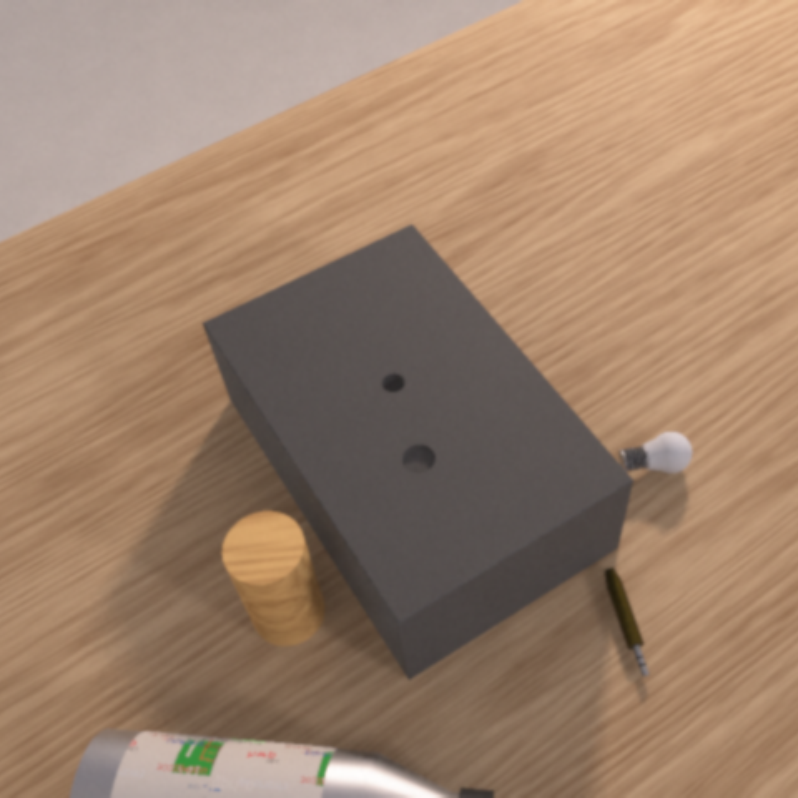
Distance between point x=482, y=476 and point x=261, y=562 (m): 0.10 m
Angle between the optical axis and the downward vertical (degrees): 35°
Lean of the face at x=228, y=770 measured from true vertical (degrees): 71°
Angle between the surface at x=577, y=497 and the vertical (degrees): 90°
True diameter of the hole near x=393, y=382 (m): 0.01 m
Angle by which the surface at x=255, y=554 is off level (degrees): 0°
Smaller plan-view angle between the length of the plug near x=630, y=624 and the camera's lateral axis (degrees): 79°
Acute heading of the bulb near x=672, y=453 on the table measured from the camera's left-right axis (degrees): 9°
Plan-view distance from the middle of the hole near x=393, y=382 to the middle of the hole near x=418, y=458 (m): 0.04 m
